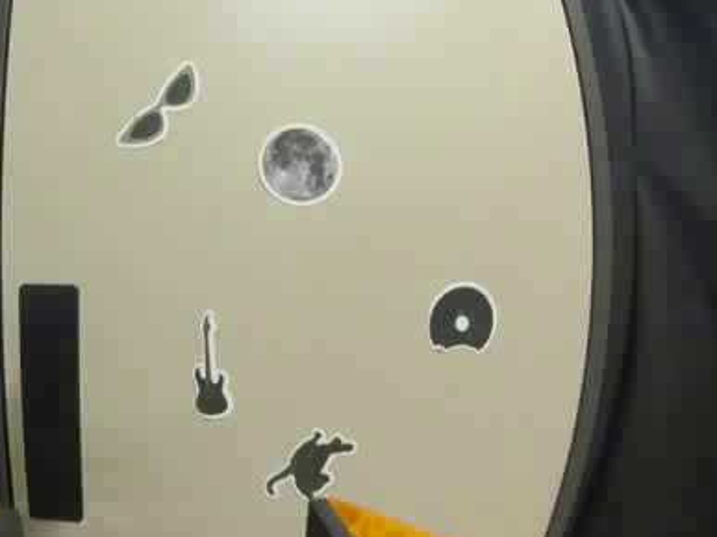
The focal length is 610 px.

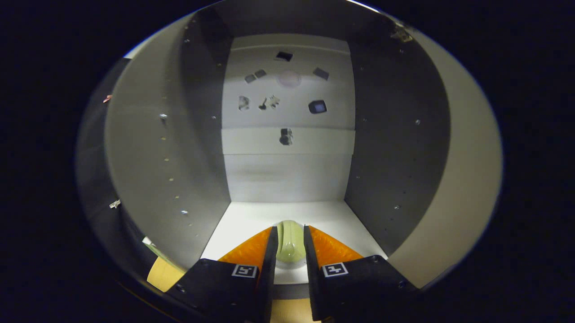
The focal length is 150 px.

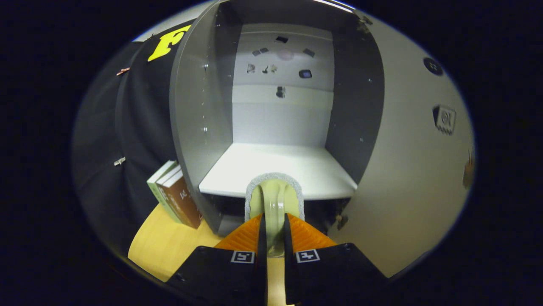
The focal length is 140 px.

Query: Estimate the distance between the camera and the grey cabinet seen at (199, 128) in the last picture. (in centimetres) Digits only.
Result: 25.5
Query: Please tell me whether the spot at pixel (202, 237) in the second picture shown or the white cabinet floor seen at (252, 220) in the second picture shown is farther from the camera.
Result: white cabinet floor seen at (252, 220) in the second picture shown
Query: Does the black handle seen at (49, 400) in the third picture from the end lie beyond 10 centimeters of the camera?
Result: yes
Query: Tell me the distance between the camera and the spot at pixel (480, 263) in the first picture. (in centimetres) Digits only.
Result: 33.3
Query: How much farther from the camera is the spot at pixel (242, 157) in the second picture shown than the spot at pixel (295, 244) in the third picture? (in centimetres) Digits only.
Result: 26.4
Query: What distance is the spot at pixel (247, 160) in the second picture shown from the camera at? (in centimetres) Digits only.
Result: 35.5
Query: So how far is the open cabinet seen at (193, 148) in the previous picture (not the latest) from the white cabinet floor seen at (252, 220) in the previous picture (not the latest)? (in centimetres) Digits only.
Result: 22.5
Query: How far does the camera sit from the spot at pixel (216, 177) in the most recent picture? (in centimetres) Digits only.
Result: 29.3
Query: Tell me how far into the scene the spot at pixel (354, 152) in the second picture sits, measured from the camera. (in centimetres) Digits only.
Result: 36.1
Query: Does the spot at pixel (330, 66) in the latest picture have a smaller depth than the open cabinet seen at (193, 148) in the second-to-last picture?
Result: no
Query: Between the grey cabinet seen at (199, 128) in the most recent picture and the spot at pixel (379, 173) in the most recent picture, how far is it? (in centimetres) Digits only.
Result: 37.6
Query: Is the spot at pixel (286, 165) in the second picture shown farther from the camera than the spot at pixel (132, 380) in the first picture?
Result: yes
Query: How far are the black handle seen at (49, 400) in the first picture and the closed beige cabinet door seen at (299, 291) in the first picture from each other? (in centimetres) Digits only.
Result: 14.4
